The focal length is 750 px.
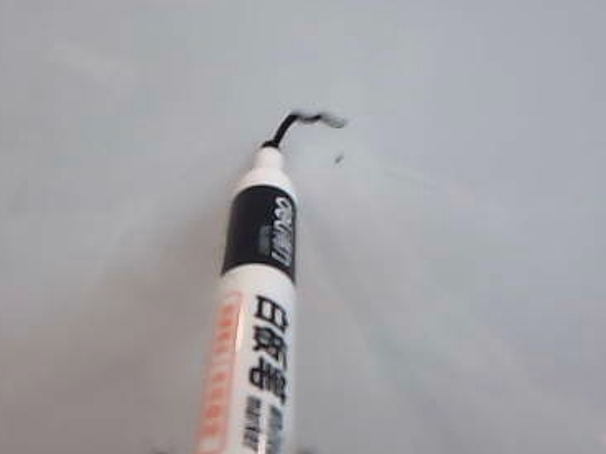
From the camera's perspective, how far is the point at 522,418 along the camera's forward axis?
0.598 feet

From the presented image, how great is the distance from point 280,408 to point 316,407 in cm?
8.8

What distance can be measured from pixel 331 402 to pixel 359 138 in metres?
0.068

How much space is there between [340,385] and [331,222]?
0.042 m

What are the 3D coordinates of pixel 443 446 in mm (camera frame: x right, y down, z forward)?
(35, 54, 188)

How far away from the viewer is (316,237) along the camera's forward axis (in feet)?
0.637

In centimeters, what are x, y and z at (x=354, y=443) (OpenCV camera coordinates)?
(1.3, 5.5, 19.5)

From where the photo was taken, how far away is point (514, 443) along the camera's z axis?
18.3 cm

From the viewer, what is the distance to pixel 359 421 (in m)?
0.194

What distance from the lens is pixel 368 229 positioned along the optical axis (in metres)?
0.191

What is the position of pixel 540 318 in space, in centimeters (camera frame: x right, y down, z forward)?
(5.6, 2.2, 18.0)

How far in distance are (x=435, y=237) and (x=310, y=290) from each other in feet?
0.116

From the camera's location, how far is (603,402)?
6.95 inches

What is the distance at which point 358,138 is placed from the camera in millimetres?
191

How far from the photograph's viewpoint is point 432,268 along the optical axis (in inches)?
7.34

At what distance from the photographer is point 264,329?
0.121m

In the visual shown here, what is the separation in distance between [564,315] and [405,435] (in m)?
0.049
